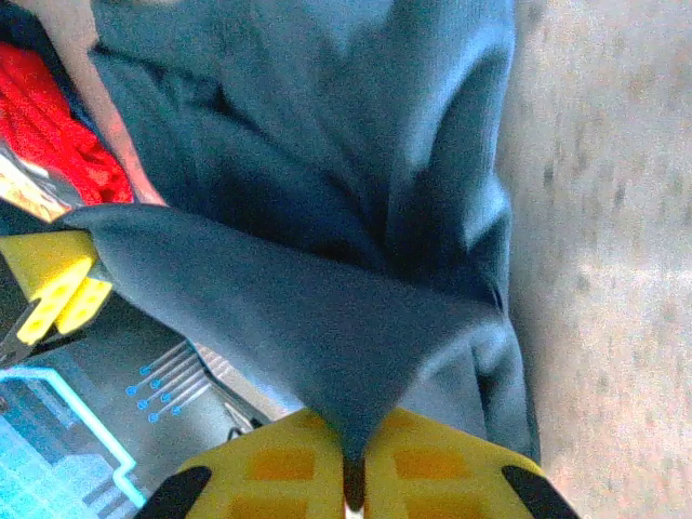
<question>If I'm looking through this camera, how far away is the point at (140, 447)? No need to be exact.</question>
<answer>about 819 millimeters</answer>
<question>Between the point at (551, 278) and the point at (88, 156), which is at greater depth?</question>
<answer>the point at (88, 156)</answer>
<question>Does the camera see the point at (191, 135) from a shorter distance than the point at (89, 77)?</question>
<answer>yes</answer>
<question>Looking at this photo, would you say the point at (380, 82) is nearer to the camera than the point at (13, 332)?</question>
<answer>yes</answer>
<question>In the actual world, the point at (88, 156) is how far from the point at (140, 447)? No need to be exact.</question>
<answer>about 657 millimeters</answer>
<question>Checking: how far is the point at (551, 278) from the point at (380, 82)? No need to be exact.</question>
<answer>about 74 millimeters</answer>
